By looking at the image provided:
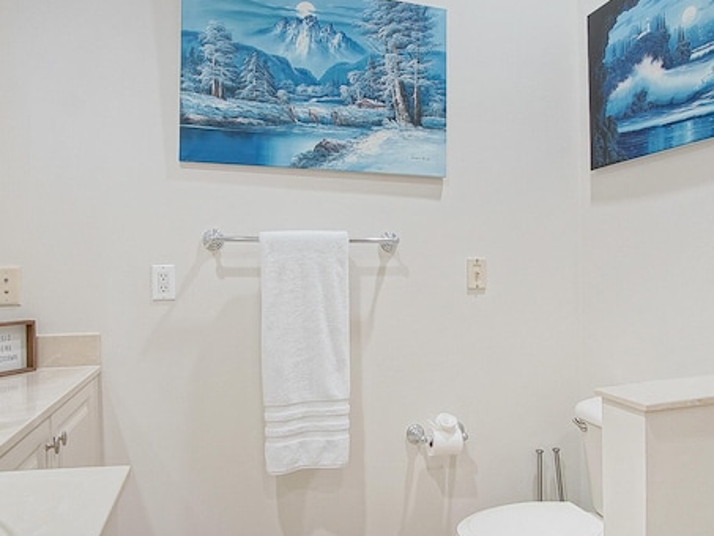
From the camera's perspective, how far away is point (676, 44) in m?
1.58

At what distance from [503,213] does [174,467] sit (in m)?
1.48

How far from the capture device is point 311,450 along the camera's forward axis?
5.45ft

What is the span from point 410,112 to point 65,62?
3.73 feet

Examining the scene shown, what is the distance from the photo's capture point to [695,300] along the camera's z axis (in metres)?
1.55

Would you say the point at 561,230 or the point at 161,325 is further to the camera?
the point at 561,230

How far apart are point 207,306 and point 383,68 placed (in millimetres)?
1052

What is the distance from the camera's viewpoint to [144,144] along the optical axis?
1685 millimetres

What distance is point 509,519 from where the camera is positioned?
5.11 feet

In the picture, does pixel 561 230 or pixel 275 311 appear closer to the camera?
pixel 275 311

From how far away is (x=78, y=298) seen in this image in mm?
1632

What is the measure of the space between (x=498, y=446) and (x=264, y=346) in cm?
101

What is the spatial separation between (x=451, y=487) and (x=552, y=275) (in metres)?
0.92

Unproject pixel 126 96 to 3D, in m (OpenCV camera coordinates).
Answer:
(-0.74, -0.55, 1.67)

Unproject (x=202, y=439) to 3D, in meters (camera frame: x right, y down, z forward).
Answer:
(-0.50, 0.56, 1.71)

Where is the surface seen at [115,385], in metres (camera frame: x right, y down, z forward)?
(-0.76, 0.37, 1.66)

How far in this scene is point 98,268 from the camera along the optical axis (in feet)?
5.40

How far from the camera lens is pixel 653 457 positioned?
0.99 meters

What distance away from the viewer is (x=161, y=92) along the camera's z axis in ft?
5.55

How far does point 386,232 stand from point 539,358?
81cm
